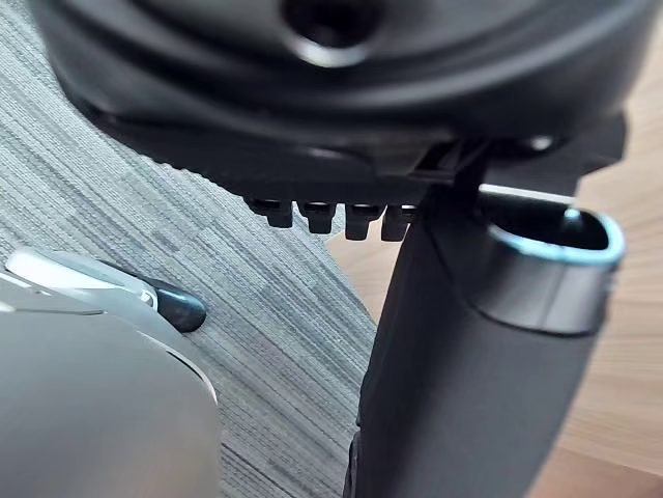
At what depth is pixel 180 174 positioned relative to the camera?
0.577 meters

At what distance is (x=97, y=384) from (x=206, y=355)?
484 millimetres

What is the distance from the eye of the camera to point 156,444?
0.117 m

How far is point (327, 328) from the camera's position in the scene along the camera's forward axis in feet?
2.174

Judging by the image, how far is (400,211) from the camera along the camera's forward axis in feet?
0.350

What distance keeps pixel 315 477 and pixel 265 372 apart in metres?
0.231

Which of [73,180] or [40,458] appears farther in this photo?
[73,180]

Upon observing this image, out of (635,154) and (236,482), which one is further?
(236,482)

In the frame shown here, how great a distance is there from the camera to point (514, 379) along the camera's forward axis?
4.2cm

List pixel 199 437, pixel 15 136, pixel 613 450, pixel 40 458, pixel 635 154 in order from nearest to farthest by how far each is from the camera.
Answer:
pixel 40 458 → pixel 199 437 → pixel 635 154 → pixel 613 450 → pixel 15 136

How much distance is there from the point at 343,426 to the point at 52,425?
634 mm

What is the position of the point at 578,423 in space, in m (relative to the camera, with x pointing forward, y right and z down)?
(0.383, 0.292, 0.198)

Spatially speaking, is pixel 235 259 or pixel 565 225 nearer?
pixel 565 225

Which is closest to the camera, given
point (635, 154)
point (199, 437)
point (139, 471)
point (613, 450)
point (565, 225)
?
point (565, 225)

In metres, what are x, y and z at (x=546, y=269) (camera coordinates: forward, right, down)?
(0.038, 0.025, 0.001)

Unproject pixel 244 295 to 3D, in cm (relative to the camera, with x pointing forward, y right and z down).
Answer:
(59.9, -19.3, 5.9)

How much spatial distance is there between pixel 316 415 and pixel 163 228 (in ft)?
1.514

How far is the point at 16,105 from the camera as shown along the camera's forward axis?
0.479 m

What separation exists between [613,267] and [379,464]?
0.052 meters

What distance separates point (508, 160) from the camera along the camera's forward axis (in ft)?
0.149

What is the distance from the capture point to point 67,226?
0.493m

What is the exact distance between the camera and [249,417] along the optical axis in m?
0.573

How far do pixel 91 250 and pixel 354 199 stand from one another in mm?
597
